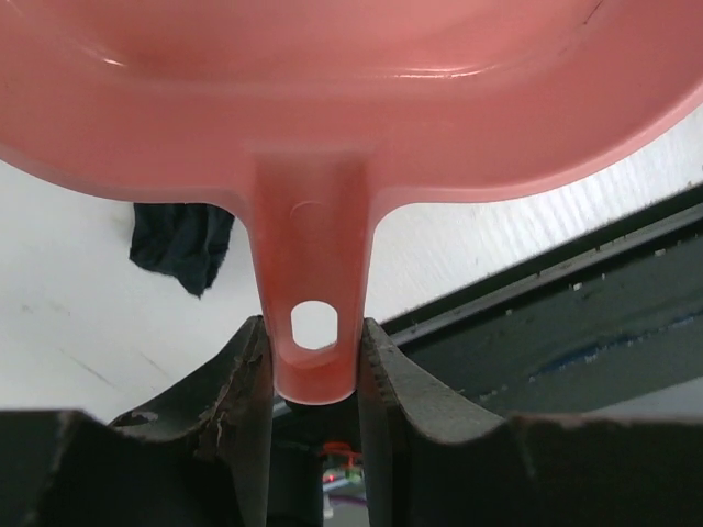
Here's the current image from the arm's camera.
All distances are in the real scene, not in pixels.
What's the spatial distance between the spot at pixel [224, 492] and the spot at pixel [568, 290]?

Around 26.5 centimeters.

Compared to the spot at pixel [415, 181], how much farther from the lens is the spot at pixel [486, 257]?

Estimated 16.7 centimeters.

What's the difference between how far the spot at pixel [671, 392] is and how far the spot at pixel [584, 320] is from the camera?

The spot at pixel [671, 392] is 4.6 centimeters farther back.

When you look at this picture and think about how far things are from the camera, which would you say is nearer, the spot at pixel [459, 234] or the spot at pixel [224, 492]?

the spot at pixel [224, 492]

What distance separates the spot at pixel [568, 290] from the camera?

About 28.6 centimeters.

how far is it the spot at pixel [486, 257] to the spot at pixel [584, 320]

Looks like 8.7 centimeters.

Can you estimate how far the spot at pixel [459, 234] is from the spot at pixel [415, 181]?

It's about 16.3 centimeters.

